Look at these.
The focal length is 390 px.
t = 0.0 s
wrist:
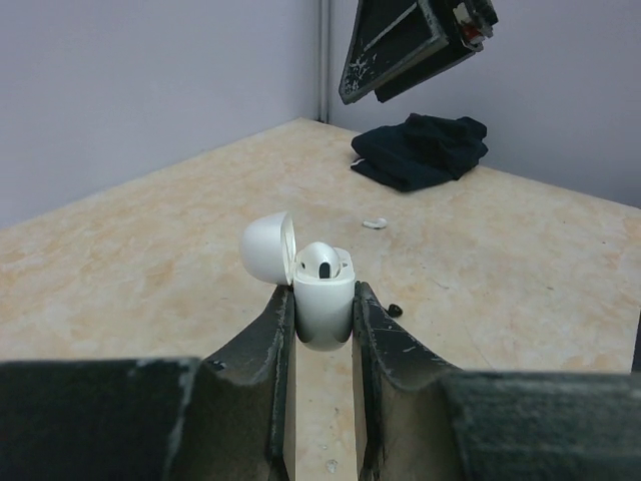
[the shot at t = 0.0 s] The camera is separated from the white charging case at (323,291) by 12 centimeters.
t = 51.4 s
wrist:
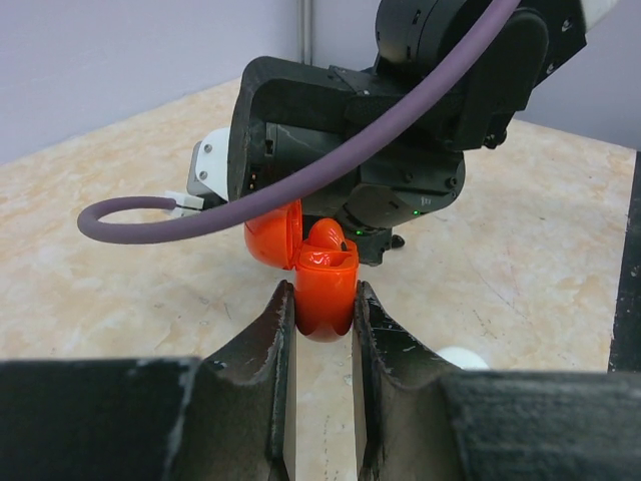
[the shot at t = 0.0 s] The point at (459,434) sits 3 centimeters from the camera.
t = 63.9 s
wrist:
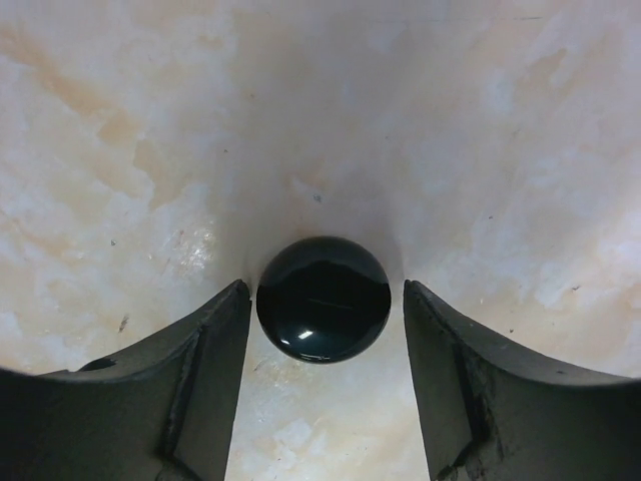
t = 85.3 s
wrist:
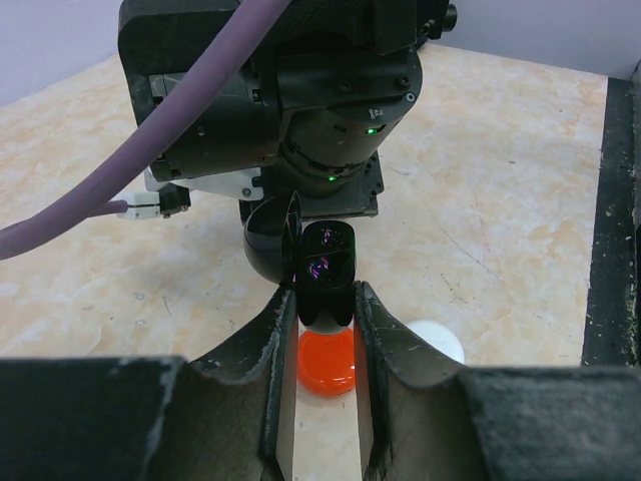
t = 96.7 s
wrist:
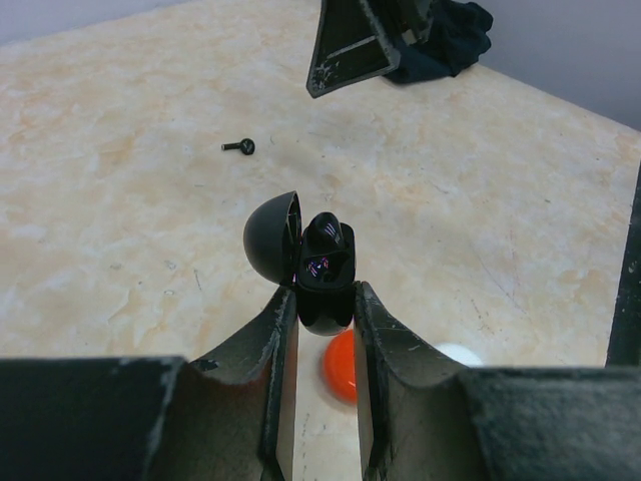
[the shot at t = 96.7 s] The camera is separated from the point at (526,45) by 65 centimeters.
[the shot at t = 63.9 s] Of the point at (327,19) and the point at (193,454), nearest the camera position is the point at (193,454).
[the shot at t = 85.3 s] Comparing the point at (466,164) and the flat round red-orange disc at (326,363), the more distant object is the point at (466,164).
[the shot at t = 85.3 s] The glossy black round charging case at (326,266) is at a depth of 14 centimeters.
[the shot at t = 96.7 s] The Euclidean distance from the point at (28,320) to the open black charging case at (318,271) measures 23 centimeters.
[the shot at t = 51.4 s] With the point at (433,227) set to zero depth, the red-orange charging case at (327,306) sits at -32 centimeters.
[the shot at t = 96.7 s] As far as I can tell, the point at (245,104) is 46 centimeters from the camera.
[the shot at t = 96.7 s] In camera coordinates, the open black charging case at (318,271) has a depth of 13 centimeters.
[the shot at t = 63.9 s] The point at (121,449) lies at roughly 6 centimeters from the camera.
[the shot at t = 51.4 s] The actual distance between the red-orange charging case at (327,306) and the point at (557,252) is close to 38 centimeters.
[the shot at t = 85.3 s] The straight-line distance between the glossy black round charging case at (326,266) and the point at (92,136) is 44 centimeters.
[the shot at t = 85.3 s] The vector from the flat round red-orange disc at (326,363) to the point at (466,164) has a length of 28 centimeters.
